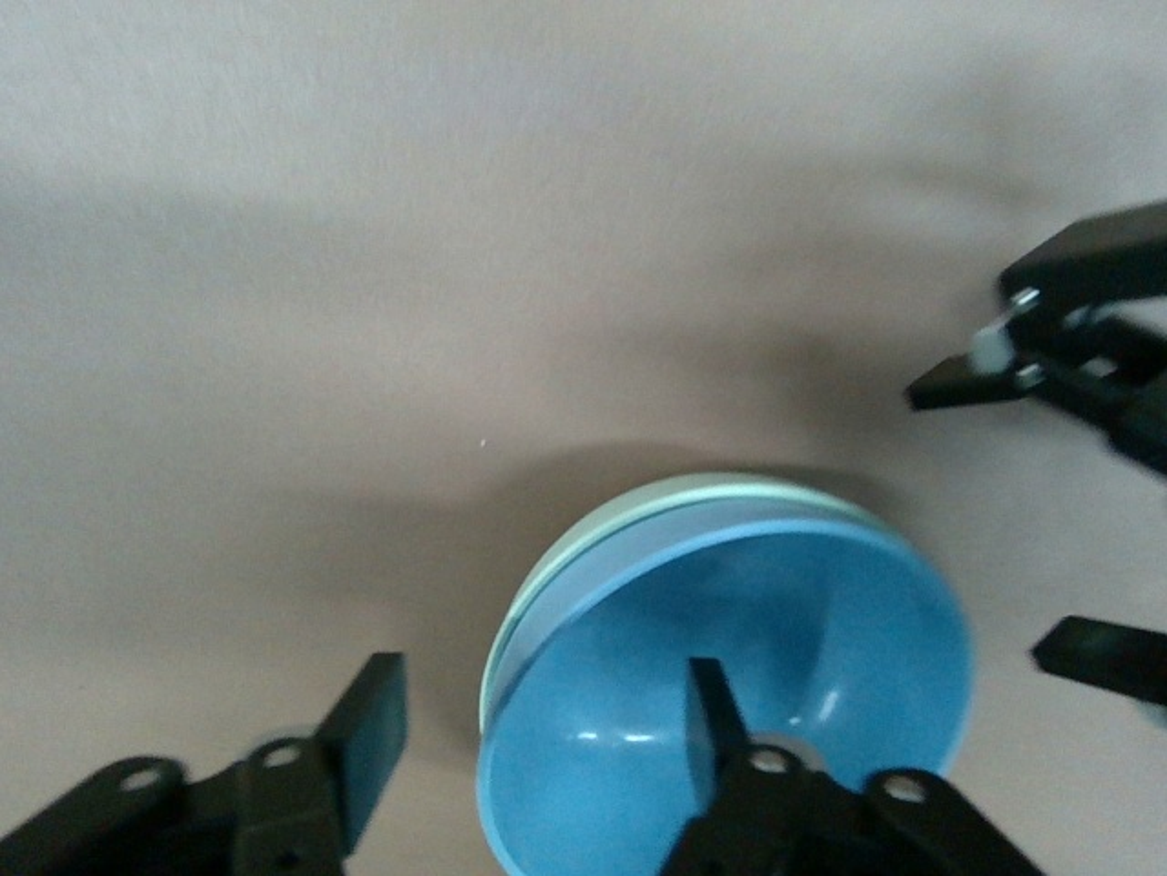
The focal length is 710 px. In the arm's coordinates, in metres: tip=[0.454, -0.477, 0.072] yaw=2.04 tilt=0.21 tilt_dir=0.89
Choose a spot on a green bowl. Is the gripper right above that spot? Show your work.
Green bowl: at (582, 535)
Going straight down, the gripper lands at: (538, 566)
Error right in the picture ≈ 0.012 m
Error up in the picture ≈ 0.032 m
Picture right, in the arm's axes = (cos(yaw), sin(yaw)) = (cos(2.04), sin(2.04)) = (-0.452, 0.892)
Picture up, in the arm's axes = (-sin(yaw), cos(yaw)) = (-0.892, -0.452)
Move = error right · picture right + error up · picture up = 0.012 · (-0.452, 0.892) + 0.032 · (-0.892, -0.452) = (-0.034, -0.004) m
Goal = tip + move = (0.454, -0.477) + (-0.034, -0.004) = (0.420, -0.481) m
Length of the move = √((-0.034)² + (-0.004)²) = 0.034 m
Lined up (within 0.02 m)? 0.034 ≥ 0.02, so no
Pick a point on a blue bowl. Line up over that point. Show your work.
Blue bowl: at (812, 639)
Going straight down, the gripper lands at: (538, 566)
Error right in the picture ≈ 0.088 m
Error up in the picture ≈ -0.022 m
Picture right, in the arm's axes = (cos(yaw), sin(yaw)) = (cos(2.04), sin(2.04)) = (-0.452, 0.892)
Picture up, in the arm's axes = (-sin(yaw), cos(yaw)) = (-0.892, -0.452)
Move = error right · picture right + error up · picture up = 0.088 · (-0.452, 0.892) + (-0.022) · (-0.892, -0.452) = (-0.020, 0.088) m
Goal = tip + move = (0.454, -0.477) + (-0.020, 0.088) = (0.434, -0.389) m
Length of the move = √((-0.020)² + 0.088²) = 0.090 m
Already lined up (within 0.02 m)? 0.090 ≥ 0.02, so no
